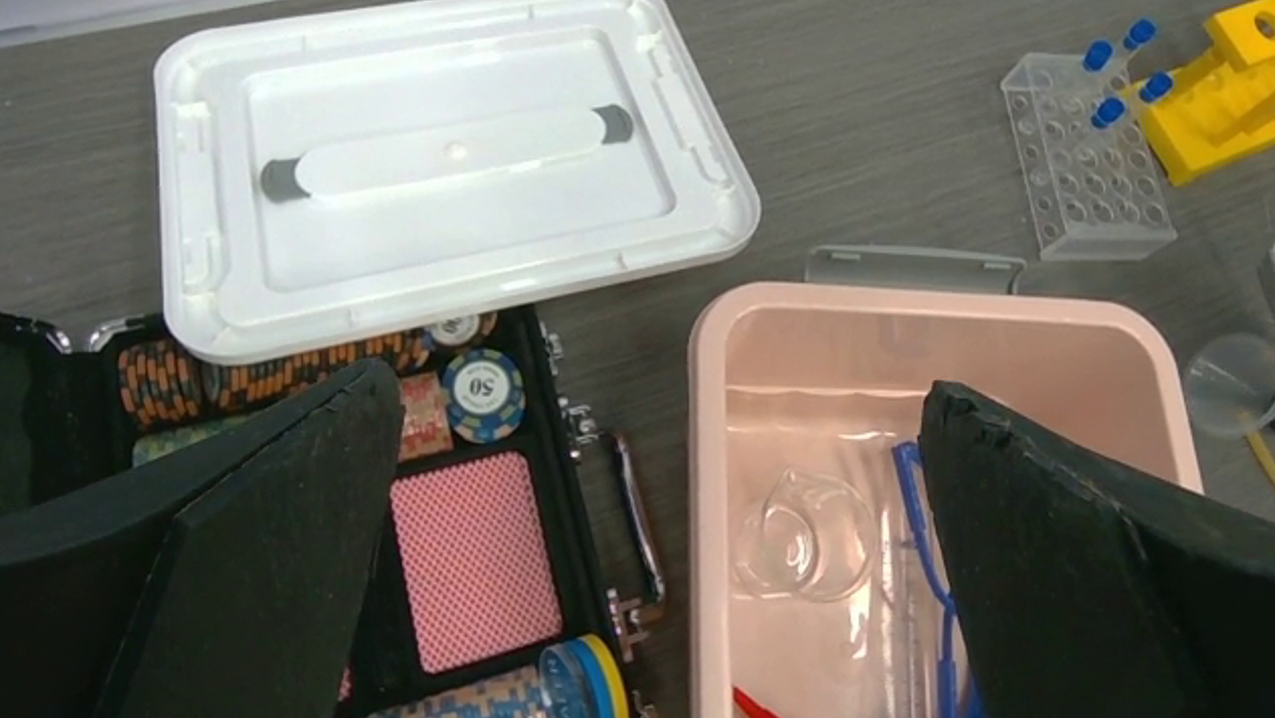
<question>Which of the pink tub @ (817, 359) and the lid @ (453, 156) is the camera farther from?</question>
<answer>the lid</answer>
